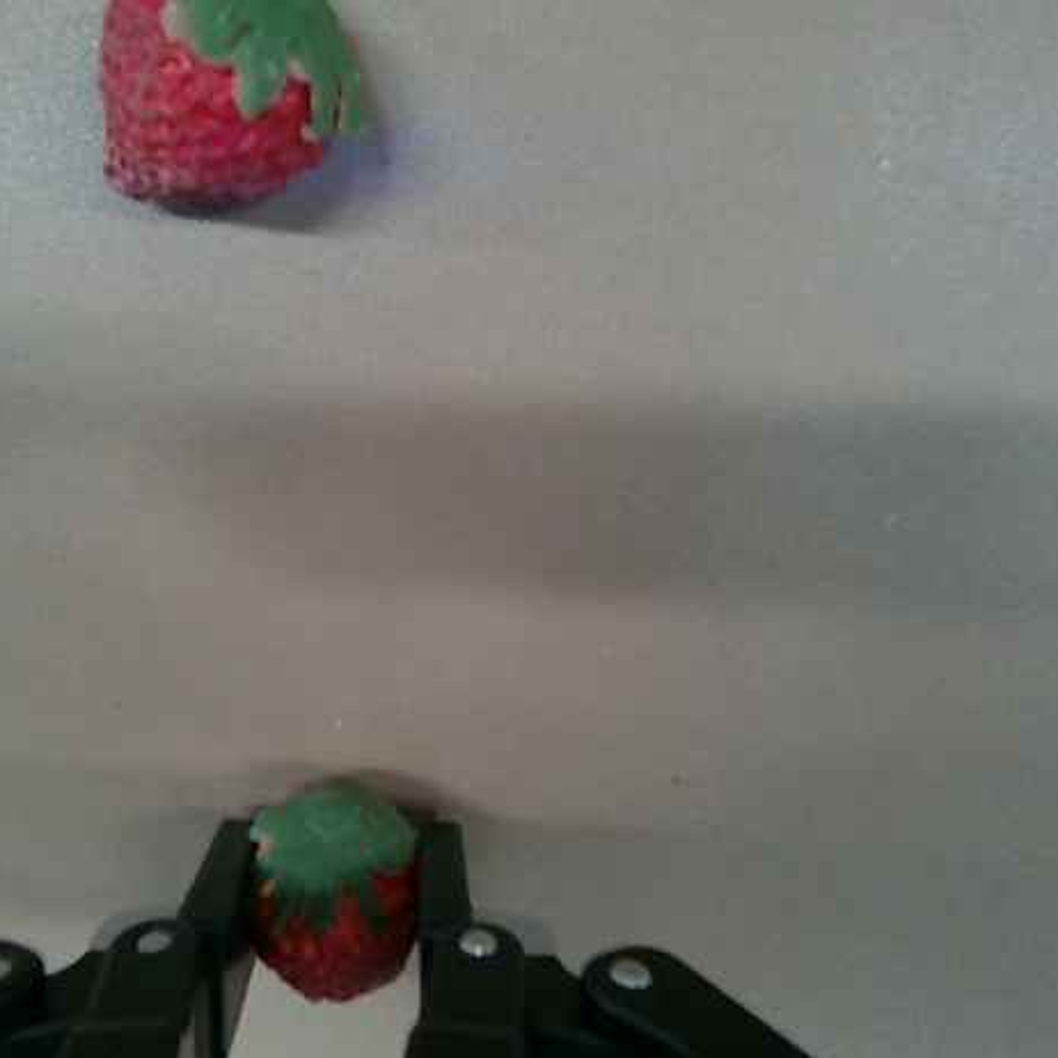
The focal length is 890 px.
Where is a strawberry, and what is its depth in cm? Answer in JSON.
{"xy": [225, 92], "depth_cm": 10.3}
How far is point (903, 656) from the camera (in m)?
0.14
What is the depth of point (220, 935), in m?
0.12
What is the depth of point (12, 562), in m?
0.15
